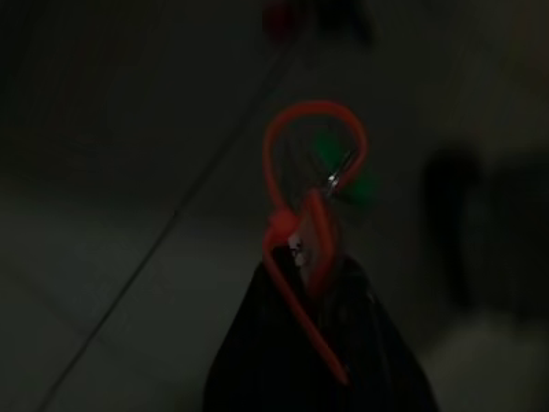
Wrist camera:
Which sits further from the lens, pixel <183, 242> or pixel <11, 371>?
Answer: pixel <11, 371>
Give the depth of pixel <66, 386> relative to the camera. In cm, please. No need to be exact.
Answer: 85
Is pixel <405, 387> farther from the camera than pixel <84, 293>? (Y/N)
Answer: N
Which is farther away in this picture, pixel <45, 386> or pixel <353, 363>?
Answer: pixel <45, 386>
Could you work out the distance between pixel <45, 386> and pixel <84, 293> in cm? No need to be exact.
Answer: 19
